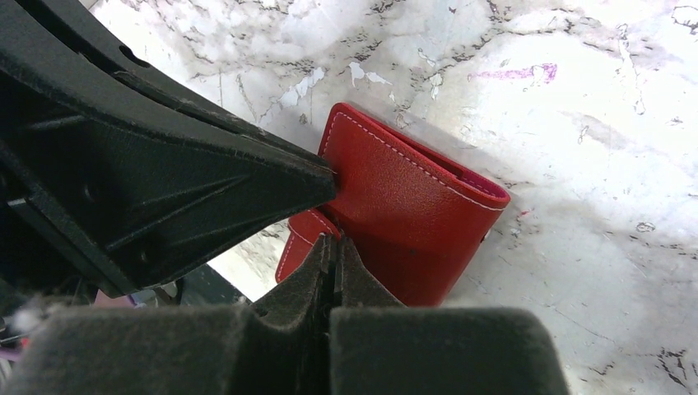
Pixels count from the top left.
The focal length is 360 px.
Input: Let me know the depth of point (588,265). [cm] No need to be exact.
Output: 12 centimetres
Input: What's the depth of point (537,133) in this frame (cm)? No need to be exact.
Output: 11 centimetres
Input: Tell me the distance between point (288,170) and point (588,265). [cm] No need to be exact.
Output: 11 centimetres
